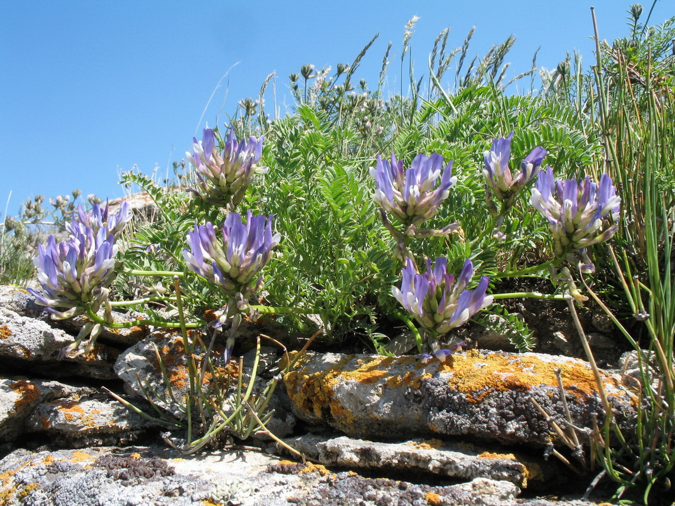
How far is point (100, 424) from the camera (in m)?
0.413
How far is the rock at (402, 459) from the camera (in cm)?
33.1
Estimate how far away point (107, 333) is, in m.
0.470
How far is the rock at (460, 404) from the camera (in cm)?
35.2
